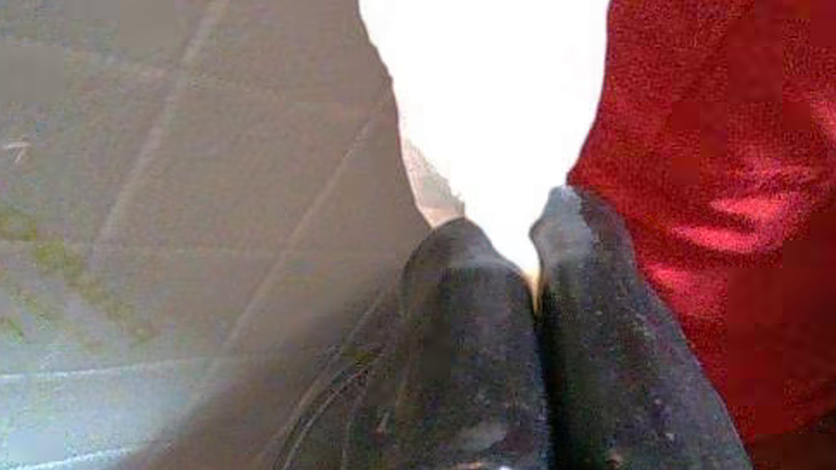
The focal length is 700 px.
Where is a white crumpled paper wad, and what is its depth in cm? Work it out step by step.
Position in the image: (498, 45)
Edges: (378, 55), (602, 85)
Span in pixels = sqrt((602 - 378)**2 + (85 - 55)**2) = 226 px
True span ~ 3.3 cm
Depth = focal length * true span / span in pixels = 700 * 3.3 / 226 = 10.2 cm
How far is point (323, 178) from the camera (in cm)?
37.0
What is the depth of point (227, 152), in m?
0.321
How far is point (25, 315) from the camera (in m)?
0.335
